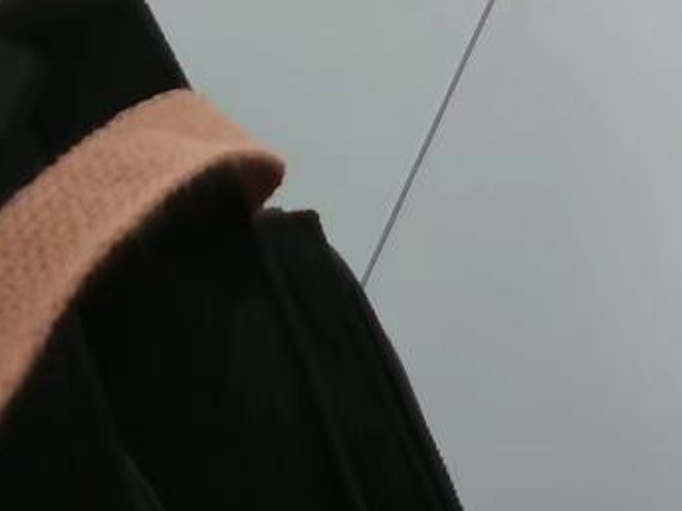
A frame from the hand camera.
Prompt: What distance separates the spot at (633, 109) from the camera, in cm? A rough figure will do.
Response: 57 centimetres

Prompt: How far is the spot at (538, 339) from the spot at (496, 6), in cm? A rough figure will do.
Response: 19 centimetres

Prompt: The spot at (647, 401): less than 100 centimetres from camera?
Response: Yes

